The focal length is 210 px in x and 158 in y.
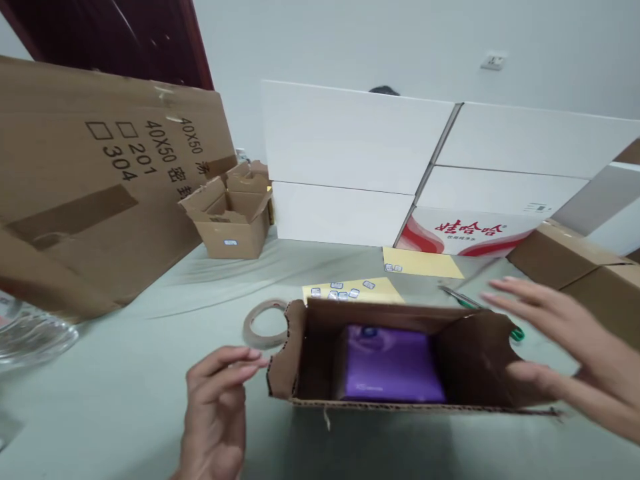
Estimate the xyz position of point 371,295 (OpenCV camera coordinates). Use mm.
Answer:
(112, 158, 443)

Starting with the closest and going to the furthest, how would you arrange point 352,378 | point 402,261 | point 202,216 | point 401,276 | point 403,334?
point 352,378
point 403,334
point 202,216
point 401,276
point 402,261

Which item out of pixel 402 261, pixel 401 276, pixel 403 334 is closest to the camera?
pixel 403 334

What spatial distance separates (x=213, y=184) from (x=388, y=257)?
510mm

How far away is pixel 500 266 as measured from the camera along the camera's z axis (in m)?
0.558

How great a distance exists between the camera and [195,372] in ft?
0.574

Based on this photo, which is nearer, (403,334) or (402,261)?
(403,334)

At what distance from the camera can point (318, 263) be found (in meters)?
0.536

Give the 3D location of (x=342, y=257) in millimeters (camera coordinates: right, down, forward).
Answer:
(64, 62, 564)

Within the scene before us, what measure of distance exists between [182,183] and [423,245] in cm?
64.4

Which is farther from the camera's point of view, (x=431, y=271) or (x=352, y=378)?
(x=431, y=271)

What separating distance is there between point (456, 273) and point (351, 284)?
0.291 metres

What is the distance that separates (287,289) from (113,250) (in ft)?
0.990

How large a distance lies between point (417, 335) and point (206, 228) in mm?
472

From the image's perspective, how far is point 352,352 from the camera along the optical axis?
0.258 m

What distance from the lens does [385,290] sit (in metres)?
0.459

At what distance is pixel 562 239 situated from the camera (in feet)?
1.489

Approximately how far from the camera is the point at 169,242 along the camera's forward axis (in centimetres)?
50.1

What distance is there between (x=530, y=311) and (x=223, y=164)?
756mm

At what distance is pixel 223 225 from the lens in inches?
18.68

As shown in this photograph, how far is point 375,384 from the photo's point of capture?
23.5 cm

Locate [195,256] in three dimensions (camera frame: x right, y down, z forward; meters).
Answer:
(-0.299, 0.053, 0.546)
